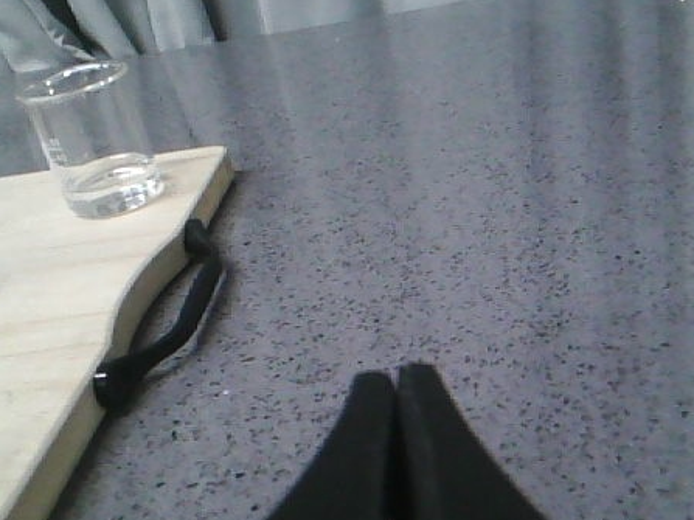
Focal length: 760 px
Query: does the spot at pixel (x=53, y=260) sit closer to the lens than the spot at pixel (x=24, y=154) does
(yes/no)
Result: yes
Query: Estimate the distance between the camera and the spot at pixel (x=567, y=270). Use cm. A rough figure will do.
Result: 28cm
Query: So how far away from us is the spot at pixel (x=171, y=224) in this picture, in cm? A rough figure will do.
Result: 34cm
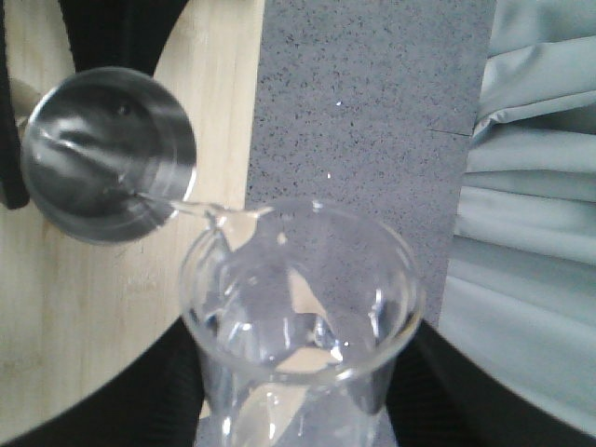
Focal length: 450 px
Query: does the spot at pixel (x=17, y=18) sit closer to the lens than the spot at pixel (x=149, y=34) does
(yes/no)
Result: no
Query: Estimate the distance between the camera and the spot at pixel (x=550, y=299). Use cm. A rough figure will do.
Result: 49cm
Query: So how far away from us is the spot at pixel (x=237, y=302) in this picture, in cm? A rough figure will do.
Result: 11cm
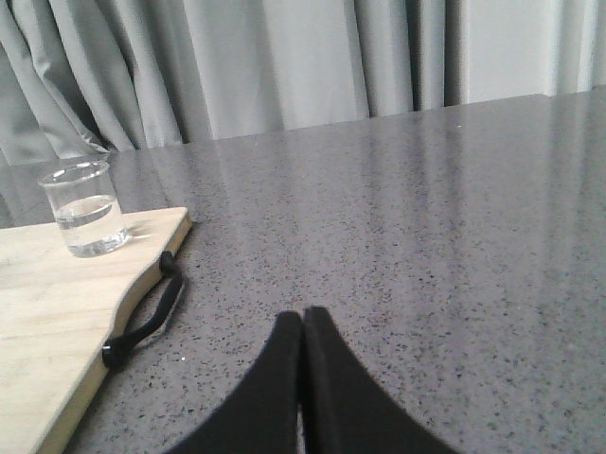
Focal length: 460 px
Query: does the spot at pixel (x=566, y=413) sit closer to the lens than the spot at pixel (x=26, y=293) does
(yes/no)
Result: yes
Query: Estimate the distance between the camera and the spot at pixel (x=140, y=347). Use cm. A rough figure will do.
Result: 27cm
Query: So how far away from us is the spot at pixel (x=464, y=375) in this picture, in cm? A rough figure will do.
Result: 21cm
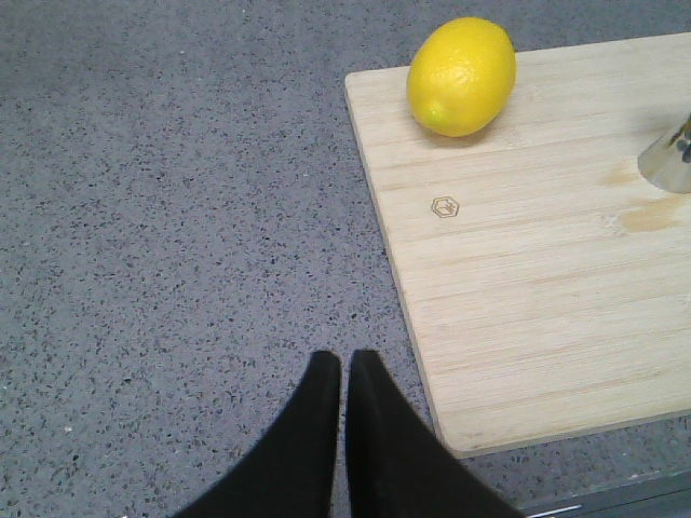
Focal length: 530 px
Query: does the spot at pixel (x=335, y=286) sit closer to the lens than the spot at pixel (x=611, y=99) does
(yes/no)
Result: yes
Query: Estimate the distance between the camera and the spot at pixel (x=416, y=126). Use cm. A rough figure will do.
Result: 37cm
Query: So how far away from us is the spot at pixel (x=572, y=148) in this picture, in cm? A rough figure will do.
Result: 35cm
